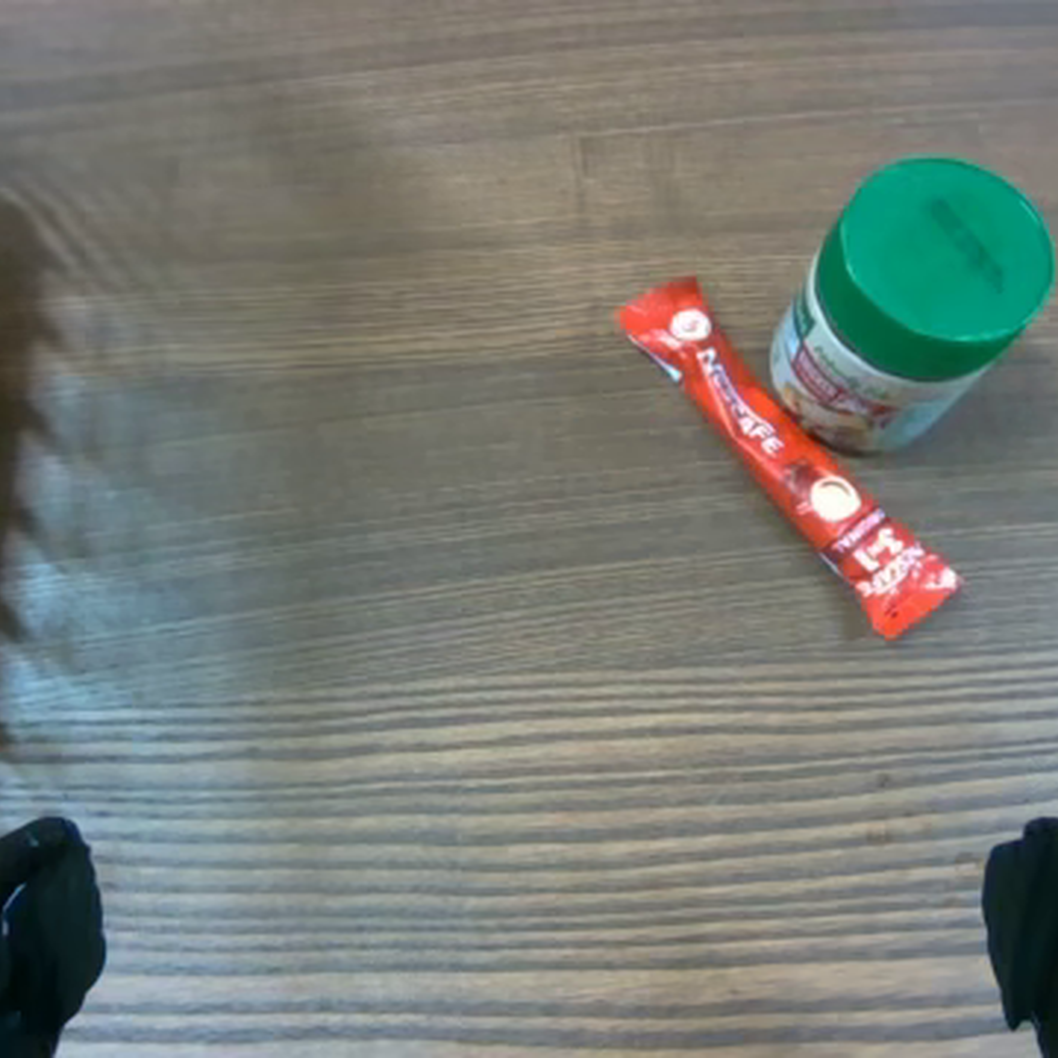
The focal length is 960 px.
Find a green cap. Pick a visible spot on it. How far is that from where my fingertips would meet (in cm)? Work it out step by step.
Where the fingertips would meet: at (547, 870), depth ~ 9.5 cm
Green cap: at (938, 248), depth ~ 28.3 cm
Forward = object depth - fingertip depth = 28.3 - 9.5 = 18.8 cm
Right of the fingertips ~ 11.5 cm
Down from the fingertips ~ -11.9 cm
Total distance = sqrt(forward**2 + right**2 + down**2) = sqrt(18.8**2 + 11.5**2 + (-11.9)**2) = 25.0 cm
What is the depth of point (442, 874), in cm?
30.3
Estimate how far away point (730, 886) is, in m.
0.305
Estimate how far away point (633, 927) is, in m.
0.300
